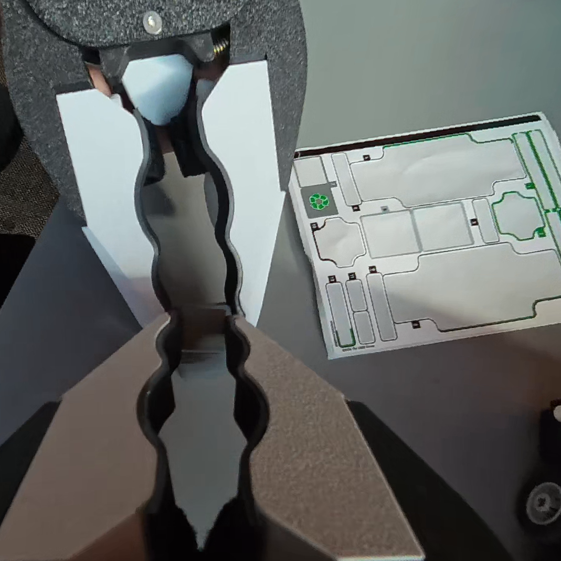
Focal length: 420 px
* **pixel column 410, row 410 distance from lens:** 19.8 cm
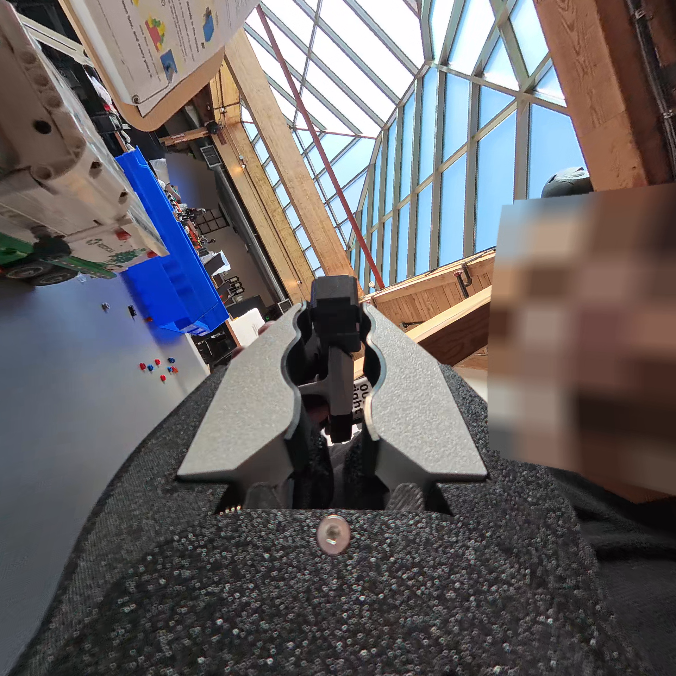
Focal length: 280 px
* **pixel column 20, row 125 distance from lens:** 11.0 cm
